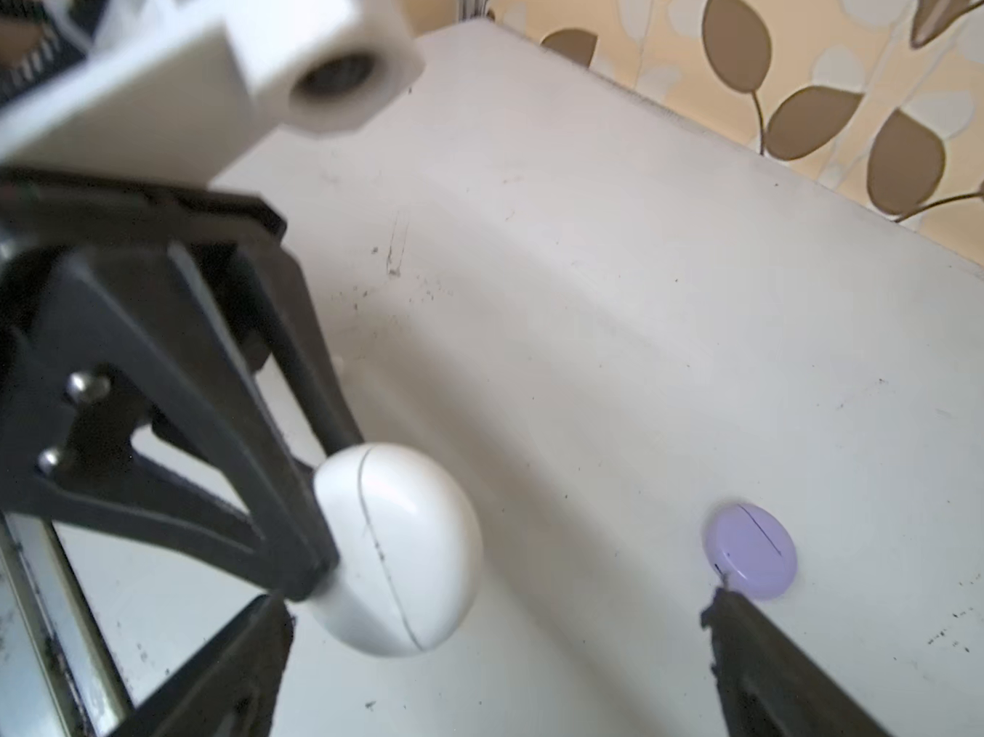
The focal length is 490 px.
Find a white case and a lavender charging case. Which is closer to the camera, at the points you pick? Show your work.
White case: pixel (398, 550), depth ≈ 11.1 cm
Lavender charging case: pixel (751, 550), depth ≈ 27.9 cm
Compare the depths: 11.1 < 27.9
Answer: white case
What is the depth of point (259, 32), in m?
0.09
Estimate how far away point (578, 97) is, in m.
0.64
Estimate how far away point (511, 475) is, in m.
0.32
